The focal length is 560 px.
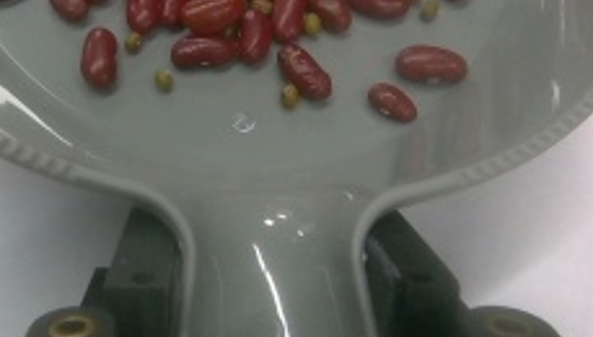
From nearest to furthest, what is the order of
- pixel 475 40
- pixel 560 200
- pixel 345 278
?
1. pixel 345 278
2. pixel 475 40
3. pixel 560 200

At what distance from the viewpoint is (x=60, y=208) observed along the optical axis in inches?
5.35

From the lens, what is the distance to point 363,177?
107 millimetres

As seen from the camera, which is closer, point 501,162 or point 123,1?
point 501,162

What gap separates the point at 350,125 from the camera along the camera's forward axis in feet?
0.41

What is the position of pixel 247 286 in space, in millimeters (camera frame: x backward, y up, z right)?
(-80, -17, -7)

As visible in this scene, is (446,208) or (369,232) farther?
(446,208)

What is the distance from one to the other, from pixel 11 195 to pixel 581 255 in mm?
149

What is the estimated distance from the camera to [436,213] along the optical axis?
0.16m

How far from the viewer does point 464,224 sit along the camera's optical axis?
157 millimetres

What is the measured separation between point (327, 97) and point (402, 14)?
0.03 metres

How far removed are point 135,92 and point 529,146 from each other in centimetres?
7.5

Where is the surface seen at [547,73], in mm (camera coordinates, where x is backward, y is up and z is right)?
(-115, 17, 46)

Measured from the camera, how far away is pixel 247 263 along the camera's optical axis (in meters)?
0.08

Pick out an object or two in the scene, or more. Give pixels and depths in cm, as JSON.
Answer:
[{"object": "dustpan", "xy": [239, 156], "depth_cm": 11.3}, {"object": "beans", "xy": [226, 9], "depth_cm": 12.5}]

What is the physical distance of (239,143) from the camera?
0.378 feet

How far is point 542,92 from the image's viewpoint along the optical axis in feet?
0.36

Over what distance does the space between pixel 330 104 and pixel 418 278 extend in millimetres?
56
